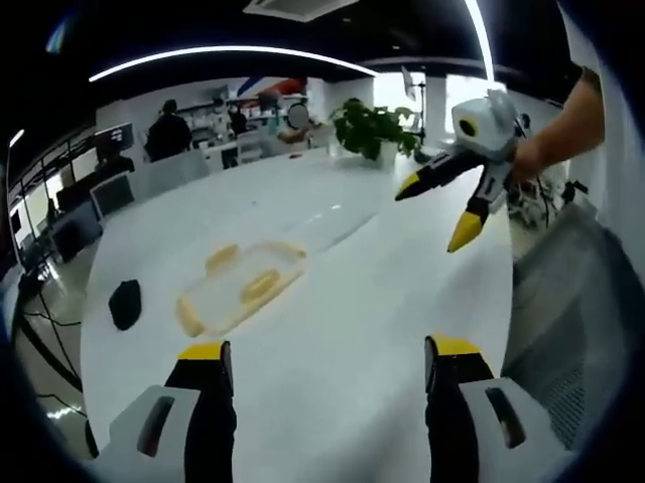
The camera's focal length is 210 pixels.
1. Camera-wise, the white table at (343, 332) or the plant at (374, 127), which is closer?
the white table
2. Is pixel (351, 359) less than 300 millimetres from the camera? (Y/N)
Y
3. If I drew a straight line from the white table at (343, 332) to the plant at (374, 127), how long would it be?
739 millimetres
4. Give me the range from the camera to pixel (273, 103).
3468 millimetres
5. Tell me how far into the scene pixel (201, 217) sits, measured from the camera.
477 millimetres
